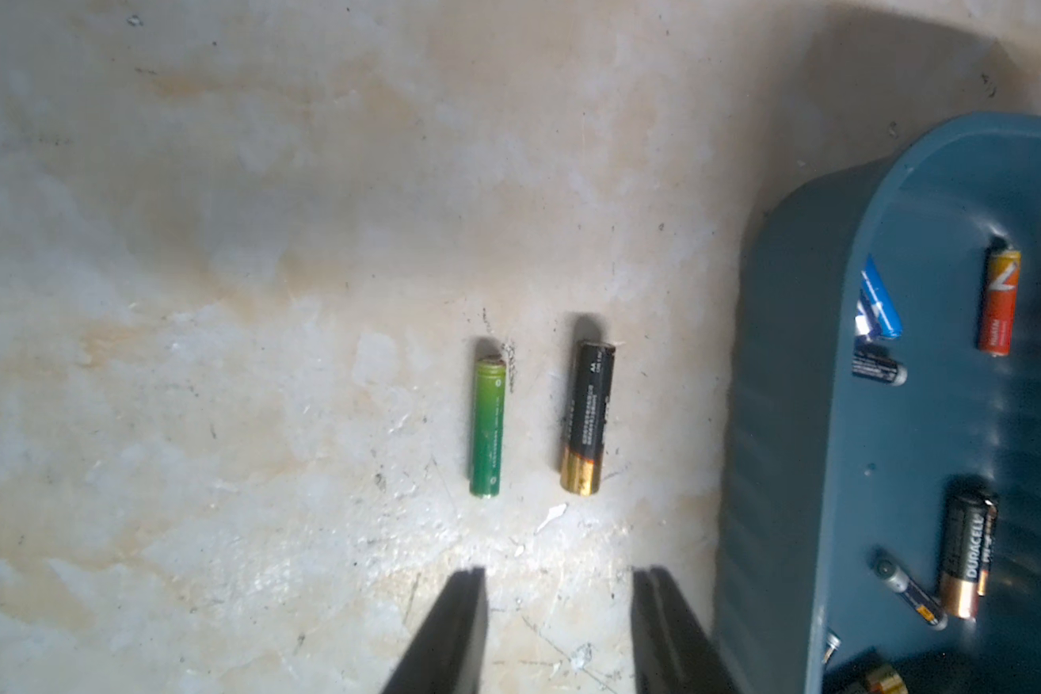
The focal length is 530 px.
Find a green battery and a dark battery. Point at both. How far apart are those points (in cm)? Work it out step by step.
Green battery: pixel (489, 368), depth ≈ 17.3 cm
Dark battery: pixel (594, 356), depth ≈ 17.8 cm
Offset in the image plane ≈ 3.5 cm
Depth offset = 17.8 - 17.3 = 0.5 cm
Straight-line distance = sqrt(offset in the image plane^2 + depth offset^2) = sqrt(3.5^2 + 0.5^2) = 3.5 cm
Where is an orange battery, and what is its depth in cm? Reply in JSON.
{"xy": [1000, 283], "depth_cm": 22.8}
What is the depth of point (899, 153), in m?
0.144
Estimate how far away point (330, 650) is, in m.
0.176
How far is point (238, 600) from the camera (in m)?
0.168
